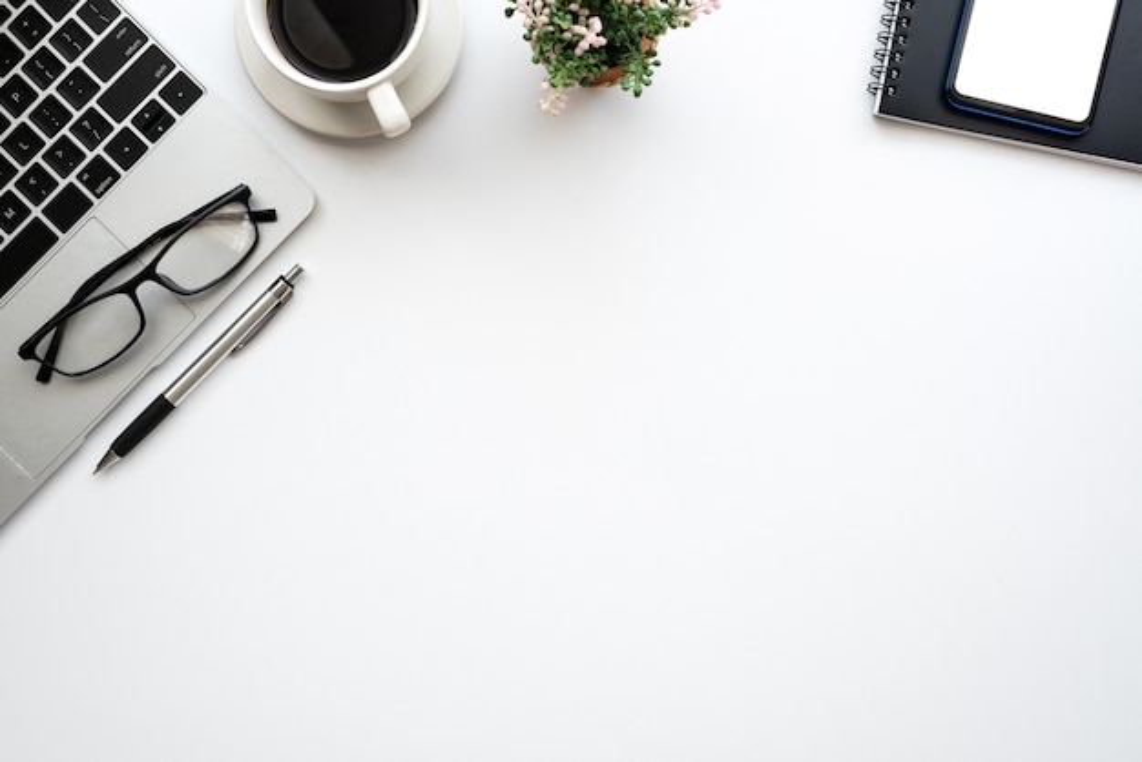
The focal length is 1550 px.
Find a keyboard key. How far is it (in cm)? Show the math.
Location: (135, 82)
Endpoints: (108, 112), (165, 53)
Span in pixels = √((165 − 108)² + (112 − 53)²) = 82 px
Real span ≈ 3.7 cm
Distance = focal length × real span ÷ span in pixels = 1550 × 3.7 ÷ 82 = 69.9 cm
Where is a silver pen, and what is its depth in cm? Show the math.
Location: (203, 367)
Endpoints: (95, 471), (301, 270)
Span in pixels = √((301 − 95)² + (471 − 270)²) = 288 px
Real span ≈ 13.6 cm
Distance = focal length × real span ÷ span in pixels = 1550 × 13.6 ÷ 288 = 73.2 cm
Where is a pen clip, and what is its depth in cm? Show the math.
Location: (267, 316)
Endpoints: (234, 352), (292, 281)
Span in pixels = √((292 − 234)² + (352 − 281)²) = 92 px
Real span ≈ 4.4 cm
Distance = focal length × real span ÷ span in pixels = 1550 × 4.4 ÷ 92 = 74.1 cm
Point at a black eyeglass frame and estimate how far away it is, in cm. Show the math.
Location: (137, 281)
Endpoints: (30, 360), (252, 192)
Span in pixels = √((252 − 30)² + (360 − 192)²) = 278 px
Real span ≈ 12.8 cm
Distance = focal length × real span ÷ span in pixels = 1550 × 12.8 ÷ 278 = 71.4 cm
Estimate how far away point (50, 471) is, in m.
0.728
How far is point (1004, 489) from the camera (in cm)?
78.7
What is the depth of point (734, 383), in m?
0.766
